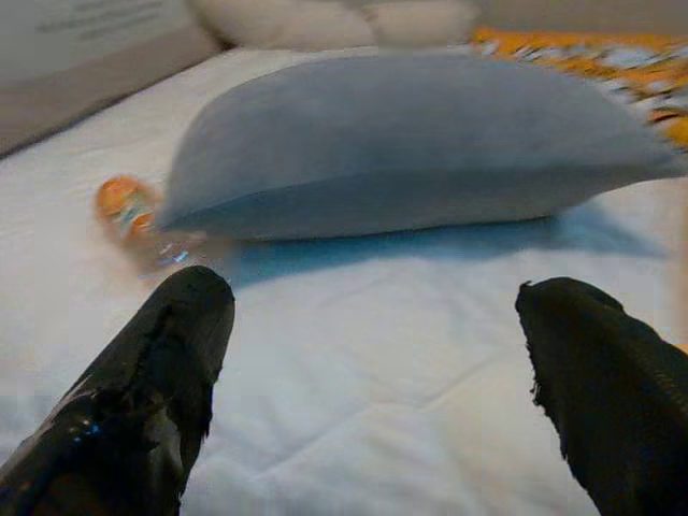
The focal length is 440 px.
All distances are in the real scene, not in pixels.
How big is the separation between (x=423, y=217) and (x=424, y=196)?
1.01 inches

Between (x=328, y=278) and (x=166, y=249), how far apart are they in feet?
0.488

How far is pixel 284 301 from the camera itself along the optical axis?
1.191 feet

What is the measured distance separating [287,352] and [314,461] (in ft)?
0.260

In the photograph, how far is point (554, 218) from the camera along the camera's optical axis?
45.4 cm

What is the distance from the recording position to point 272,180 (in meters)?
0.316

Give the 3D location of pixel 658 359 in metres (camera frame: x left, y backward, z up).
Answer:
(-0.047, -0.066, -0.016)

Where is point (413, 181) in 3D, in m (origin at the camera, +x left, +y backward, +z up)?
(-0.053, -0.337, 0.056)

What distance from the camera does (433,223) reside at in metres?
0.383

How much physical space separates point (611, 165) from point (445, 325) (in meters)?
0.178

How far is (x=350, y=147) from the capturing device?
1.061 feet

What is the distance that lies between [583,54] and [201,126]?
0.987 m

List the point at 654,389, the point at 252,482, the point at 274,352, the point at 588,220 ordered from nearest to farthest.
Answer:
1. the point at 654,389
2. the point at 252,482
3. the point at 274,352
4. the point at 588,220

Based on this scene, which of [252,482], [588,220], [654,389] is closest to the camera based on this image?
[654,389]

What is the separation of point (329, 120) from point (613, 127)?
224 millimetres

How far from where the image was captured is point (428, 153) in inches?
12.99

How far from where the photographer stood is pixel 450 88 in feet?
1.148

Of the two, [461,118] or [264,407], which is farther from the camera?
[461,118]

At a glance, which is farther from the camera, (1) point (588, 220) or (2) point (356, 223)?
(1) point (588, 220)

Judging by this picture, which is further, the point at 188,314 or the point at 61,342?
the point at 61,342

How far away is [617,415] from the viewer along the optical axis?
70 millimetres

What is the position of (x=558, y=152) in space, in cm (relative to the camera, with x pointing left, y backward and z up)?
(-16.5, -33.9, 7.9)

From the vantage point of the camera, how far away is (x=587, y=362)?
78 millimetres
